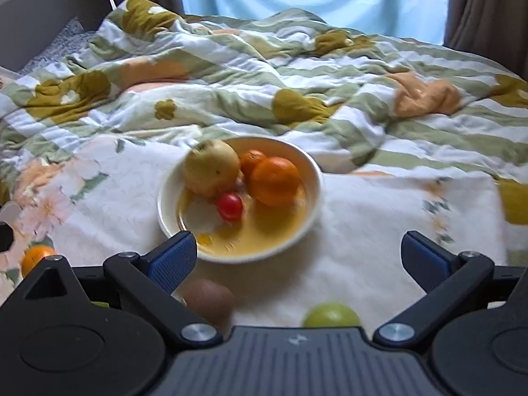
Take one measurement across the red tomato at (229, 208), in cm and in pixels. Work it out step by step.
True size ≈ 3.2 cm
Opposite edges: (229, 192), (229, 221)
Size in the image = 221 - 192 = 29 px
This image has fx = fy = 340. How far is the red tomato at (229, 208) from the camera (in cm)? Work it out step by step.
Depth = focal length × true size / size in the image = 340 × 3.2 / 29 = 37.5 cm
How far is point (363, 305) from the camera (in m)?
0.300
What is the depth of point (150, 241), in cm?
36.0
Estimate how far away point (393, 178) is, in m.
0.441
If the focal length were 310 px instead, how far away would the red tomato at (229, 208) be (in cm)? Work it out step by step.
Depth = focal length × true size / size in the image = 310 × 3.2 / 29 = 34.2 cm
